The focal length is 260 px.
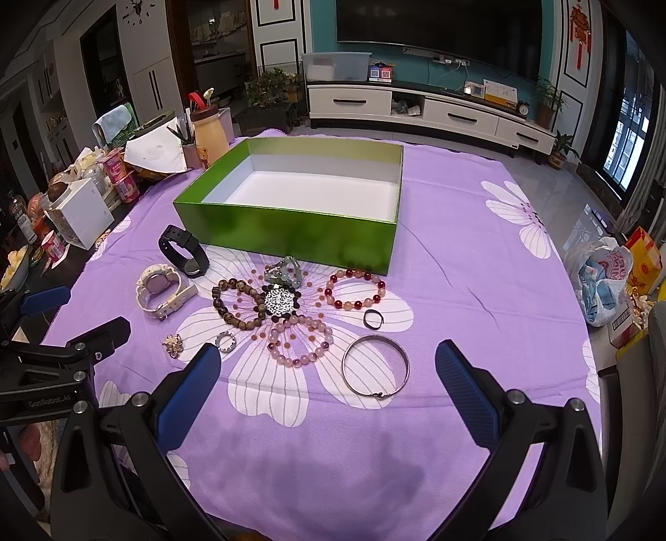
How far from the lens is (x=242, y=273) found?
29.3cm

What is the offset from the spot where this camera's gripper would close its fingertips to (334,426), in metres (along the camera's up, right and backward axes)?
(-0.091, 0.003, -0.053)

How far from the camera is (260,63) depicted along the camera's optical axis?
1576mm

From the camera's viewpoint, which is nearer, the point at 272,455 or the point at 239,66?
the point at 272,455

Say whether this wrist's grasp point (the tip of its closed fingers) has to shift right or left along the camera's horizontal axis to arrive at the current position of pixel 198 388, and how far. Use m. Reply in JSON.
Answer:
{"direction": "left", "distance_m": 0.053}

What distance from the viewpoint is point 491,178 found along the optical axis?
0.434m

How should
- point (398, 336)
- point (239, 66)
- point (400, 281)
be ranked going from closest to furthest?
point (398, 336) < point (400, 281) < point (239, 66)

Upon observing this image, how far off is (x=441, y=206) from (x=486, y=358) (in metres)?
0.245

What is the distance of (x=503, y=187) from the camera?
414 millimetres

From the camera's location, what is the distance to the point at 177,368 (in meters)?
0.214

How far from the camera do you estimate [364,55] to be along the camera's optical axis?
125.8 cm

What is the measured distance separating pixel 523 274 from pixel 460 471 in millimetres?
257

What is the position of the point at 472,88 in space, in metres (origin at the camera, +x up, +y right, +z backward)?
(1.451, 1.136, -1.404)

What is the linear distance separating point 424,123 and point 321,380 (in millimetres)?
1923

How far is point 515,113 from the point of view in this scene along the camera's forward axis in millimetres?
1295

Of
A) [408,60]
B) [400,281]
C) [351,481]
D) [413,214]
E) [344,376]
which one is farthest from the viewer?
[408,60]

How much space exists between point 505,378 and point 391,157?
1.127 ft

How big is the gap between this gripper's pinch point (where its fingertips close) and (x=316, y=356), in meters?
0.100

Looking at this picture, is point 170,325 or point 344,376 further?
point 170,325

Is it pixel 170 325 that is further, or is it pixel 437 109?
pixel 437 109

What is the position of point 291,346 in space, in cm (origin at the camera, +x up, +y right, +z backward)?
(-7.2, -3.5, -23.3)

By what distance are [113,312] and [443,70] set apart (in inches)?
91.77

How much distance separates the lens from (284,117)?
156.5 centimetres

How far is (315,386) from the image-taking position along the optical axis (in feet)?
0.675

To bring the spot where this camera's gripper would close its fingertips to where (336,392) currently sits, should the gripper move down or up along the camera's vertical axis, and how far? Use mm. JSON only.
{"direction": "down", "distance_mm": 67}

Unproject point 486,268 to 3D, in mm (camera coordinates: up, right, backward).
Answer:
(3, 201, -282)

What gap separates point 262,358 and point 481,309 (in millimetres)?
235
